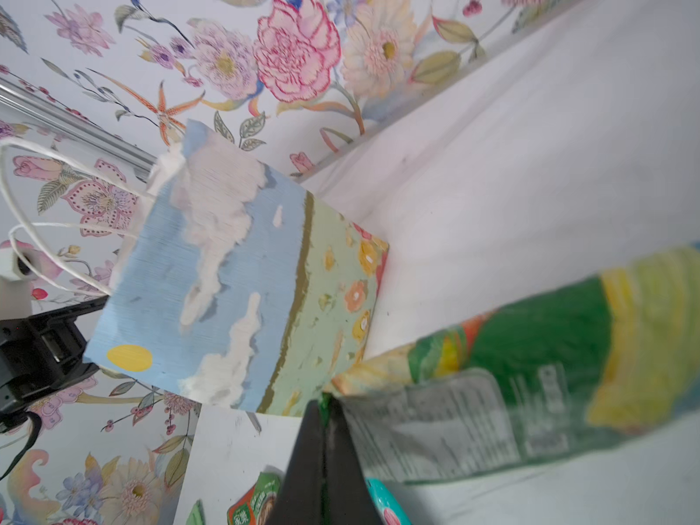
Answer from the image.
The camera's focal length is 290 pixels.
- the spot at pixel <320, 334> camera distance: 29 cm.
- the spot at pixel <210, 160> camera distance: 20 cm.
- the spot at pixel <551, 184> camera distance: 28 cm.
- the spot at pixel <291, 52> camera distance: 42 cm.
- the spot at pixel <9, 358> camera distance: 22 cm.
